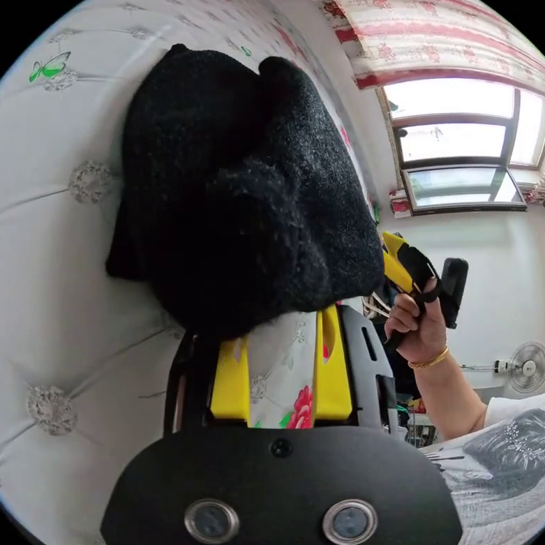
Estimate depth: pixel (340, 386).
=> 6.3 centimeters
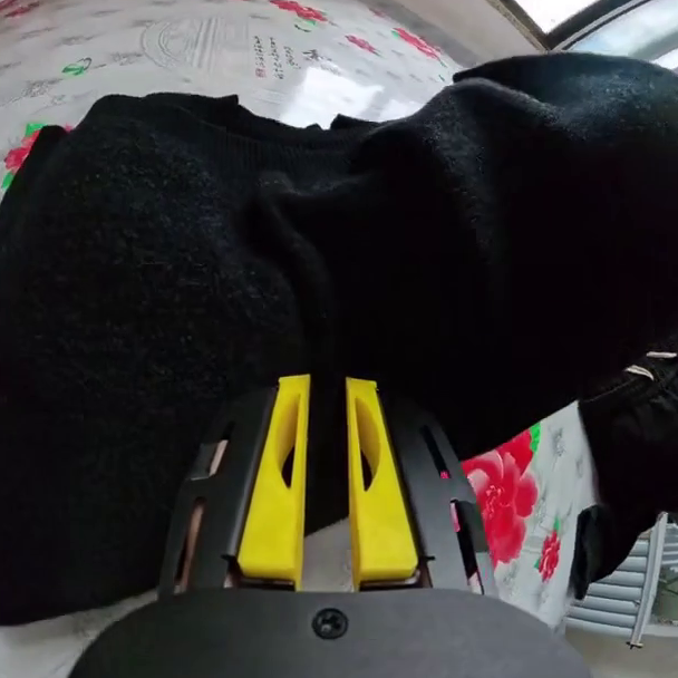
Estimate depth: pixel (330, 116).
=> 34.0 centimeters
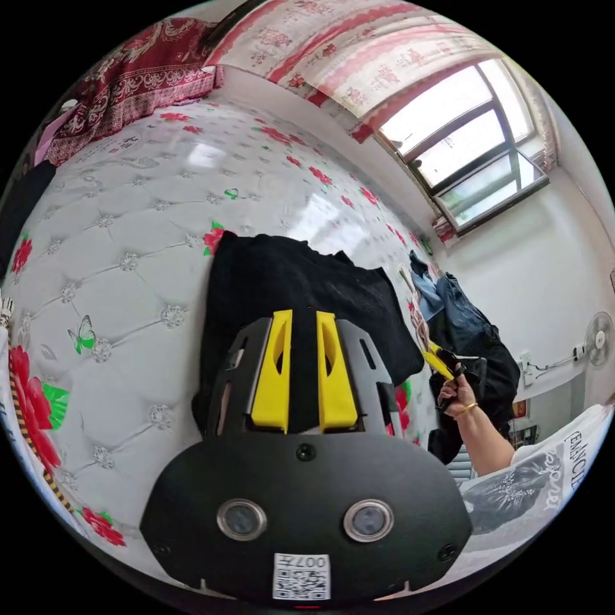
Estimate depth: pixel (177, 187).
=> 25.1 centimeters
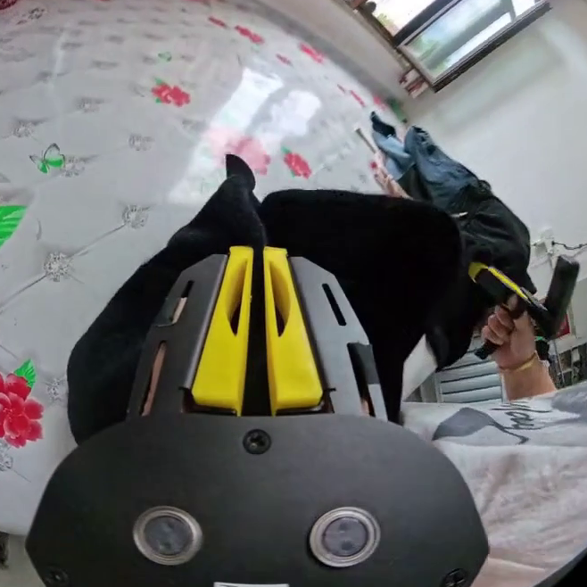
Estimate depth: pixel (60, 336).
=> 17.7 centimeters
